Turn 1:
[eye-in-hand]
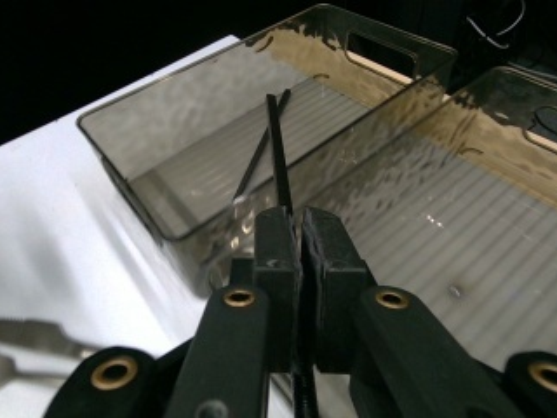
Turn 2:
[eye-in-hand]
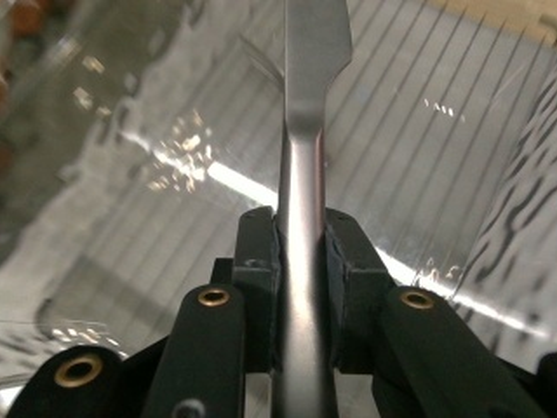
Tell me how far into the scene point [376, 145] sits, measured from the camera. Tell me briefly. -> From the lens, point [376, 145] is about 18.2 cm away.
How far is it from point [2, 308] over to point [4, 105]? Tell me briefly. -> Point [2, 308] and point [4, 105] are 10.6 cm apart.
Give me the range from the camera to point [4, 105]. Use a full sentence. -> In this image, the depth of point [4, 105] is roughly 18.8 cm.
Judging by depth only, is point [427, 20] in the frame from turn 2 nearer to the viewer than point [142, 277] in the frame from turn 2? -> No.
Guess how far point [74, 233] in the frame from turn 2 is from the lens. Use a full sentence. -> Point [74, 233] in the frame from turn 2 lies at roughly 16.7 cm from the camera.
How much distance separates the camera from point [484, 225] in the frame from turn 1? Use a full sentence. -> Looking through the camera, point [484, 225] in the frame from turn 1 is about 28.2 cm away.
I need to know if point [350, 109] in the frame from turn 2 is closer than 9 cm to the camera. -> No.
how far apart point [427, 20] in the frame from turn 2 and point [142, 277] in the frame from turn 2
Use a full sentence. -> The distance separating point [427, 20] in the frame from turn 2 and point [142, 277] in the frame from turn 2 is roughly 19.4 cm.
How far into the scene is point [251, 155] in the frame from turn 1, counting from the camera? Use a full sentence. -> From where the picture was taken, point [251, 155] in the frame from turn 1 is about 34.8 cm away.
